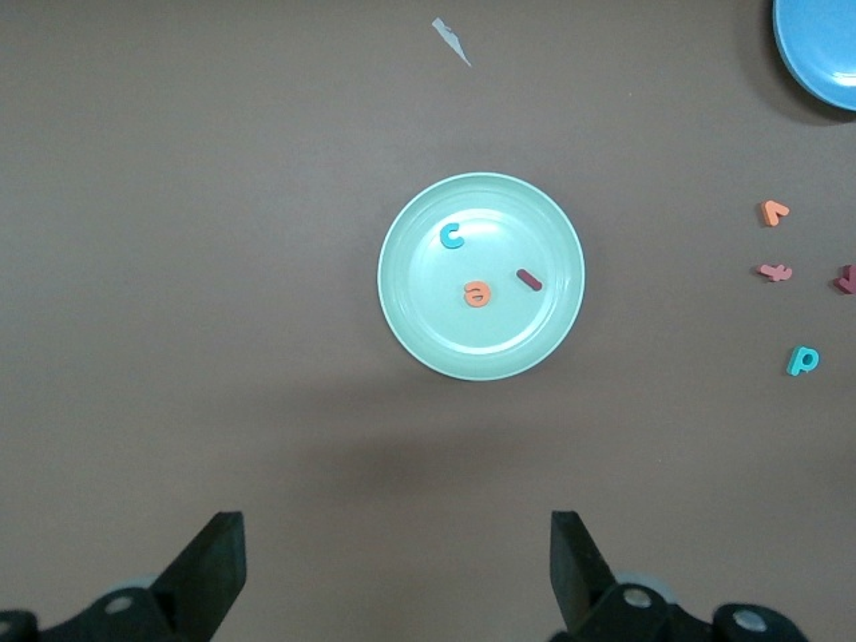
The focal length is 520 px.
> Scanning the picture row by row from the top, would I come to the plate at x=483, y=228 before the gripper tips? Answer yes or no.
yes
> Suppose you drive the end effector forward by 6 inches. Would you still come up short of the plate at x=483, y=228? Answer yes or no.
yes
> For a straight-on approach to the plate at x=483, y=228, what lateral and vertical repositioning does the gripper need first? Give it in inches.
2.3 right / 5.0 up
